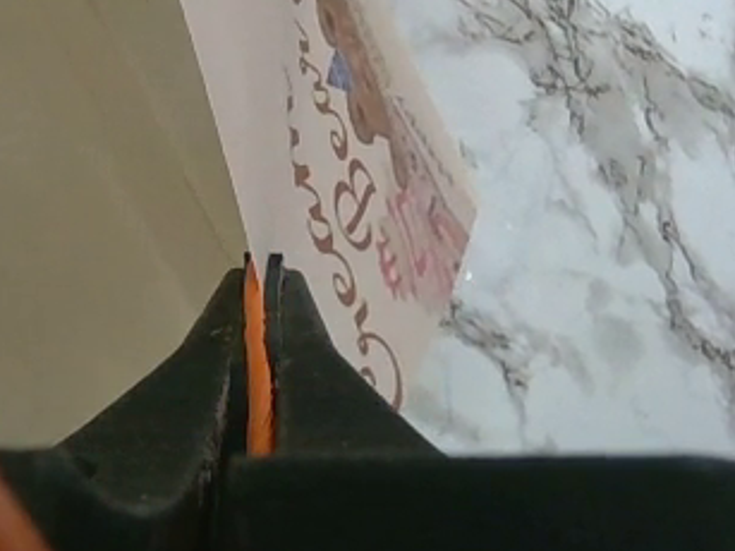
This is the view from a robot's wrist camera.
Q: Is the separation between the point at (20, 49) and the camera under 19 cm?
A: no
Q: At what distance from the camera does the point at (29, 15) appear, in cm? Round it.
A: 40 cm
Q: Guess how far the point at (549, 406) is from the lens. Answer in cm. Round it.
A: 45 cm
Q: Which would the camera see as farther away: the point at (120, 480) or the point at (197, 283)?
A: the point at (197, 283)
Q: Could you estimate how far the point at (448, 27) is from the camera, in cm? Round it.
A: 43 cm
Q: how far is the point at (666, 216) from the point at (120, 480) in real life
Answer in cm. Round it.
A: 42 cm
